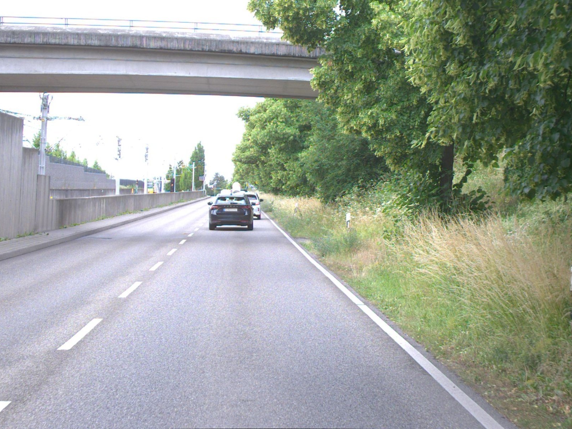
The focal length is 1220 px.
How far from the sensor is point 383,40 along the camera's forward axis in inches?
934

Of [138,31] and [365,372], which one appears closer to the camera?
[365,372]

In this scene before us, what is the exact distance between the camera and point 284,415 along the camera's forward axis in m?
8.58

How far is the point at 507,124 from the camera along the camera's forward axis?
455 inches

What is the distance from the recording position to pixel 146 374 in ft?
34.2

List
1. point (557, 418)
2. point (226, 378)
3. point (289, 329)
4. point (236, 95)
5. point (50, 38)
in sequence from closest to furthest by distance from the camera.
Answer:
point (557, 418), point (226, 378), point (289, 329), point (50, 38), point (236, 95)

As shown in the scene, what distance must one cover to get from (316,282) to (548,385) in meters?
11.7

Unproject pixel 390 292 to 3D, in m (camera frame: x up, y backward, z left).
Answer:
(-1.20, -19.05, -1.61)

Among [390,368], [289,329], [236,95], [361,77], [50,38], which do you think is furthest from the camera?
[236,95]

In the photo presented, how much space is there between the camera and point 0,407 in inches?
344

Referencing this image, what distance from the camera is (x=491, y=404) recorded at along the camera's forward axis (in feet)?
30.2

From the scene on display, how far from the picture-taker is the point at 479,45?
1132 cm

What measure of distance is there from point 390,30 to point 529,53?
11564 mm

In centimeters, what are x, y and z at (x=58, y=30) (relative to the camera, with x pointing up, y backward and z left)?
(557, -3718, 693)

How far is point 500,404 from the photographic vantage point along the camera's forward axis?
9.08m

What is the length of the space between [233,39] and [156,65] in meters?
2.54

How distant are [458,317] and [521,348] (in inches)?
108

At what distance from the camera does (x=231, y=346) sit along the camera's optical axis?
1243 cm

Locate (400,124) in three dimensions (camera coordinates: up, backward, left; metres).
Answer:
(1.61, -22.29, -2.09)

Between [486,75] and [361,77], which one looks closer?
[486,75]

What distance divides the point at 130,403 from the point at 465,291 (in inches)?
248

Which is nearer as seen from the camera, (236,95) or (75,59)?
(75,59)

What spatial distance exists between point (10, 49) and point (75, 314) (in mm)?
23607
